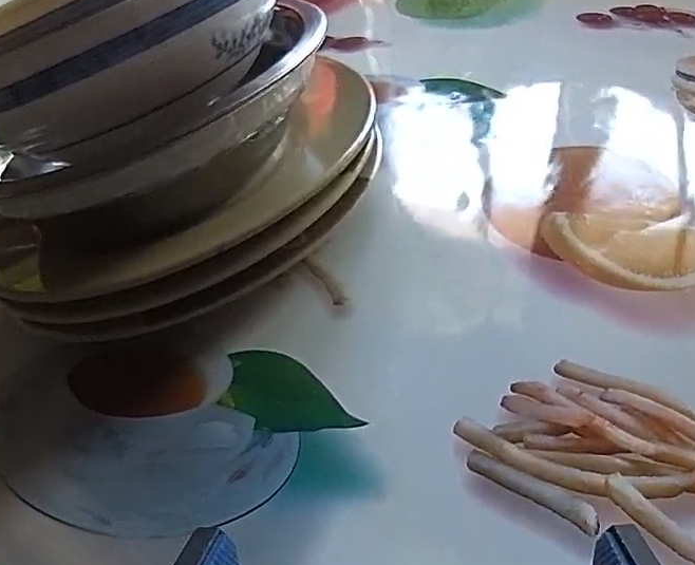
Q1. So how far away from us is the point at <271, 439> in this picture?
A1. 6.1 in

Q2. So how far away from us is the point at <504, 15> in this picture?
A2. 13.1 in

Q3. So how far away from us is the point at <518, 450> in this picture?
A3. 5.4 in

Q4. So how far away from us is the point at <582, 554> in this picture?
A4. 4.6 in

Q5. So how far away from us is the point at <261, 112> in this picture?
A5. 6.7 in

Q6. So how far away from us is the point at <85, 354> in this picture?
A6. 7.7 in

